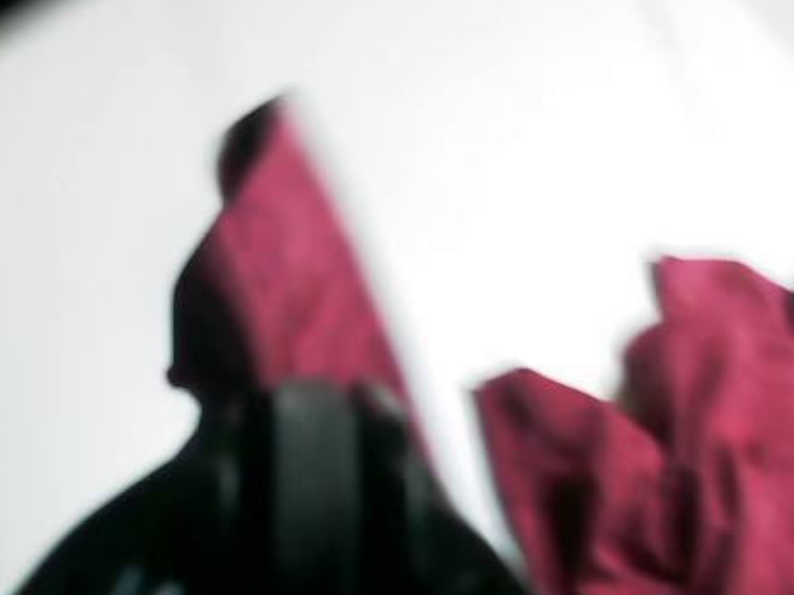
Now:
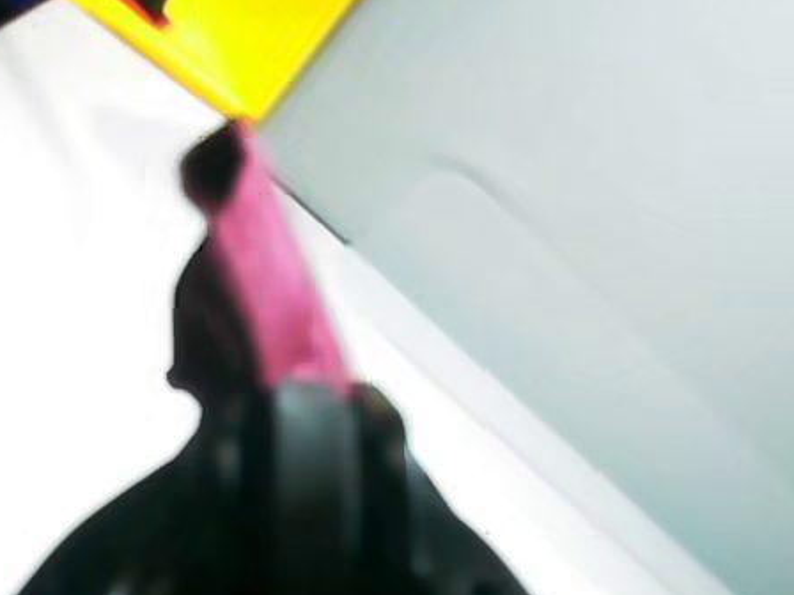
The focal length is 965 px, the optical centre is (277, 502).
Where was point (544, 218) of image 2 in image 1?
out of view
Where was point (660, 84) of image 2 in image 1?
out of view
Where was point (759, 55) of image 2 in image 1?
out of view
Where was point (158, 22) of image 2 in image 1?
out of view
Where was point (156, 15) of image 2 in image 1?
out of view
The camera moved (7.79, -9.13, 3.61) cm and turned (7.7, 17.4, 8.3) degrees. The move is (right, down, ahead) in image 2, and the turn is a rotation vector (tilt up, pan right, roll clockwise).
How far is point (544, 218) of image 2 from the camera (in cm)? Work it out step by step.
Match in image 1: out of view, so can't triangulate
Depth ≈ 65.4 cm
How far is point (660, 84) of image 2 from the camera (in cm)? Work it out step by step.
Match in image 1: out of view, so can't triangulate
Depth ≈ 58.4 cm
